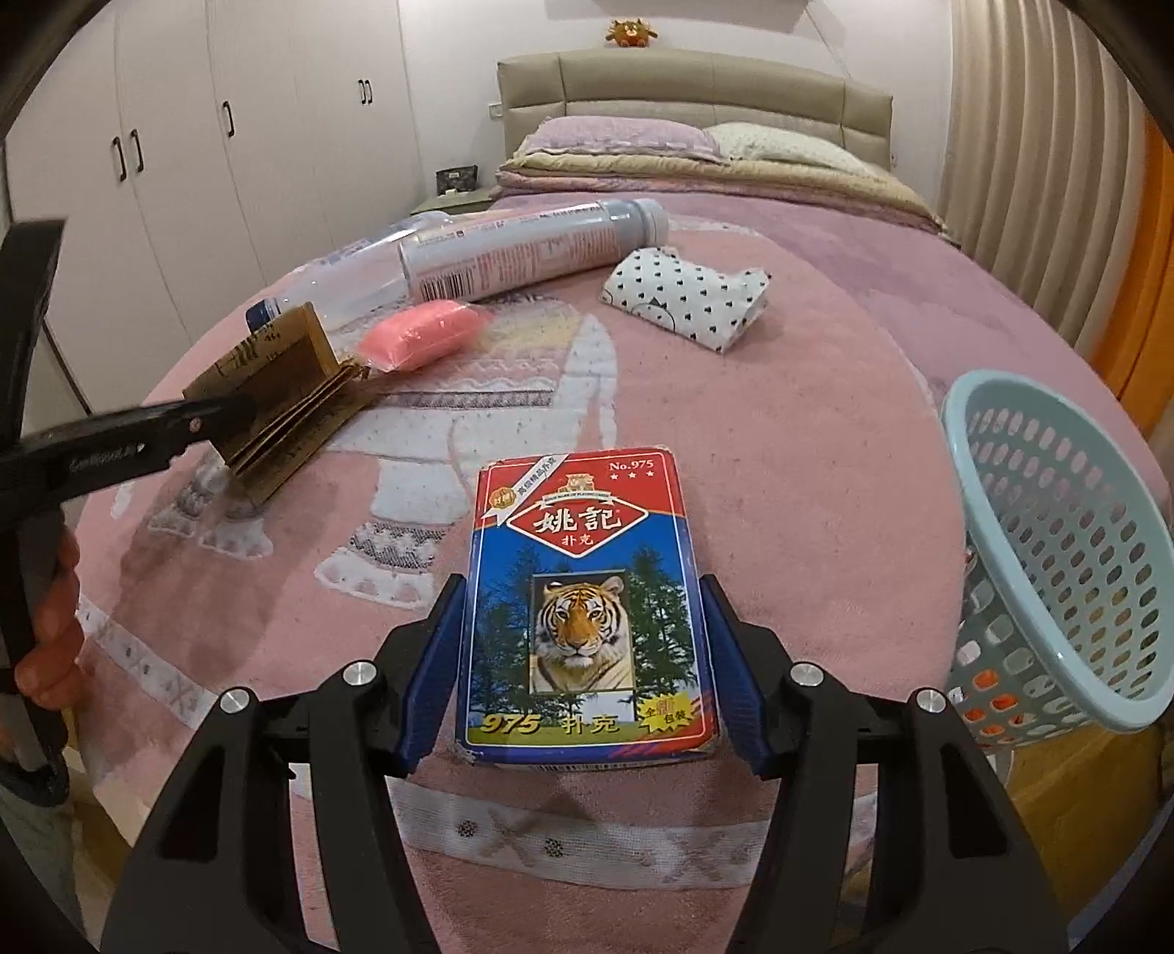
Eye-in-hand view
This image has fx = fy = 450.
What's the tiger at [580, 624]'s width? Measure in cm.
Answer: 2.2 cm
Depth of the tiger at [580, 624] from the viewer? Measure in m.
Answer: 0.103 m
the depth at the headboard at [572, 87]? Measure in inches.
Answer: 55.7 in
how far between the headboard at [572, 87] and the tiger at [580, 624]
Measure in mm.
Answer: 2157 mm
